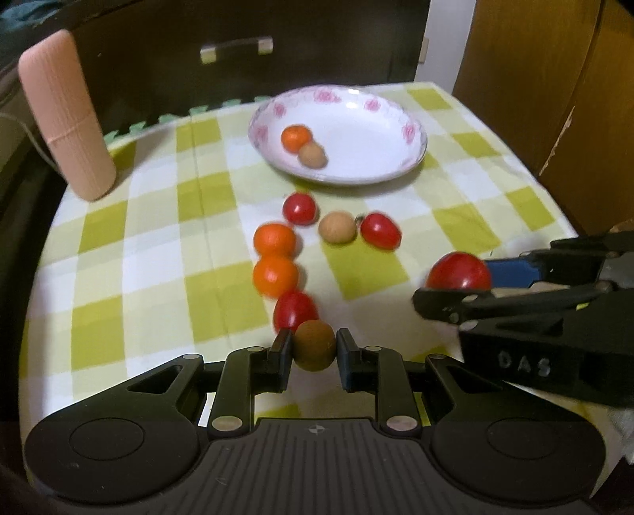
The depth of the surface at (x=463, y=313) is 12.9 centimetres.
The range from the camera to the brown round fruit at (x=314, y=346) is 13.8 centimetres.
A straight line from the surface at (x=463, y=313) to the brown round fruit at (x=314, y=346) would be 7.4 centimetres long.
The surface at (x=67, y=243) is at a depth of 22.4 centimetres.
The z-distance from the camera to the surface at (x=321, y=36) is 31.2 centimetres.
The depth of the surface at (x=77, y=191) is 23.4 centimetres.
